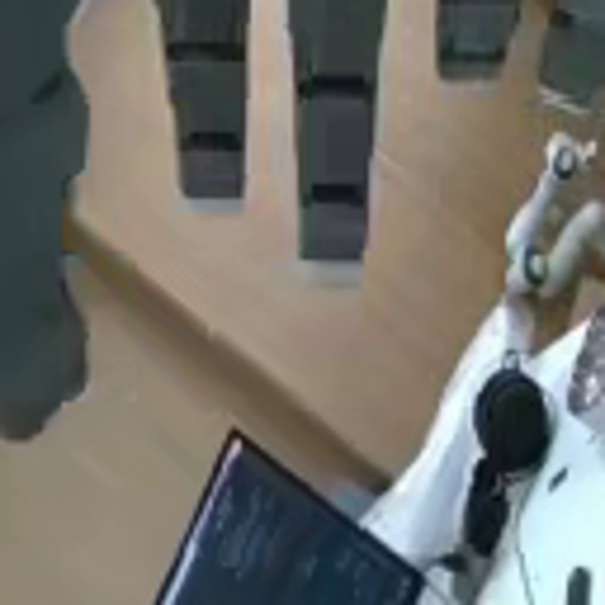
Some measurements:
1. Depth to the point at (158, 323), please.
approximately 280 cm
2. Give the depth of the point at (545, 408) relative to the camera.
approximately 94 cm
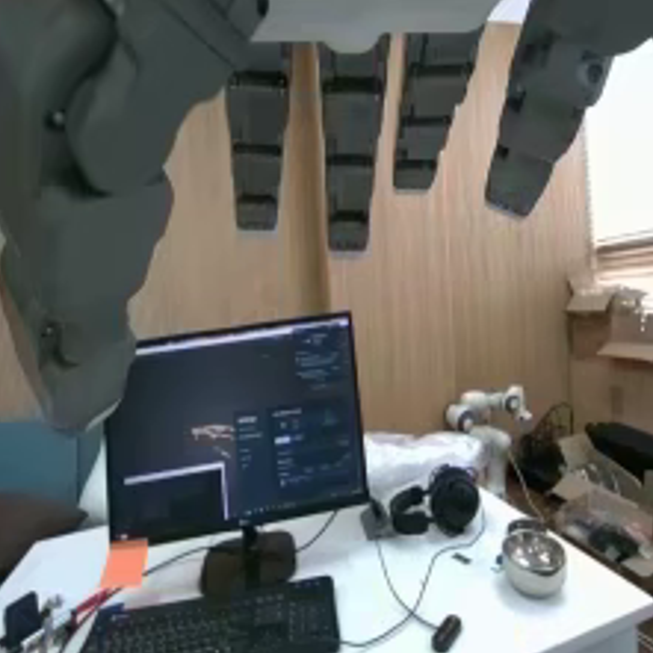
3. Depth to the point at (376, 627), please.
approximately 69 cm
4. Give the depth of the point at (208, 169) relative to the camera.
approximately 252 cm
